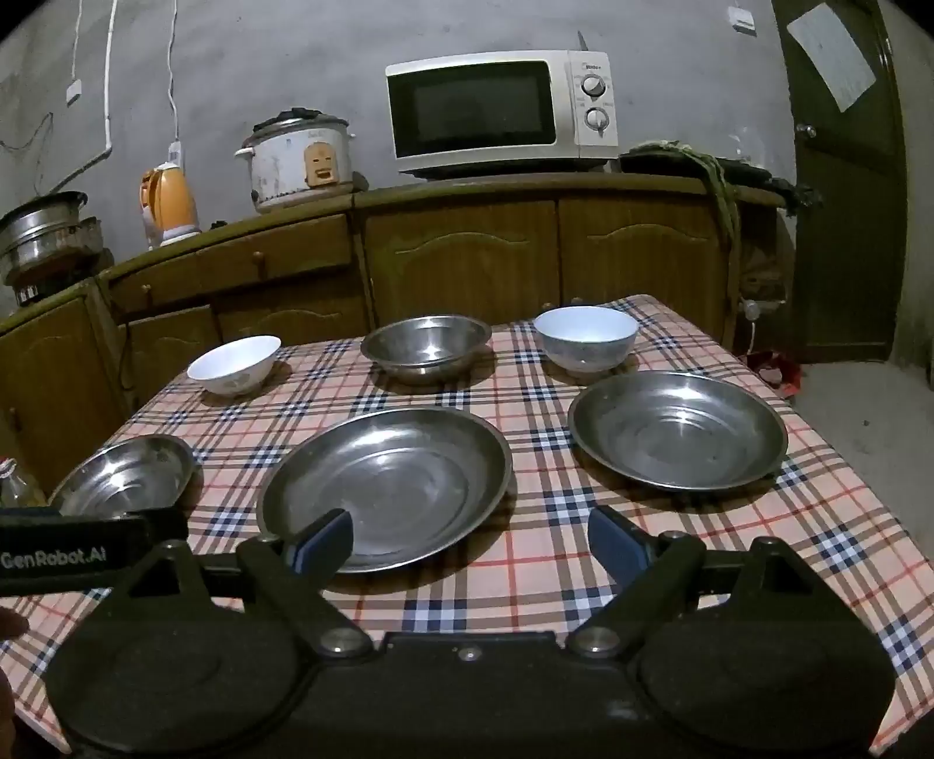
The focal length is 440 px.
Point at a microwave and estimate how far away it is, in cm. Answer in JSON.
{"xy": [520, 109], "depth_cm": 72.5}
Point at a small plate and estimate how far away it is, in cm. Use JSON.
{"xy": [416, 475], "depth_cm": 38.0}
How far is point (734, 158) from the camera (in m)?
0.943
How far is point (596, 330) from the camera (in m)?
0.559
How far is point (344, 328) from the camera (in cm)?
89.4
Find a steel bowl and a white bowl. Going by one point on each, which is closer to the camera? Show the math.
Steel bowl: at (672, 431), depth: about 39.9 cm
White bowl: at (575, 325), depth: about 56.6 cm
Depths: 39.9 < 56.6
Closer: steel bowl
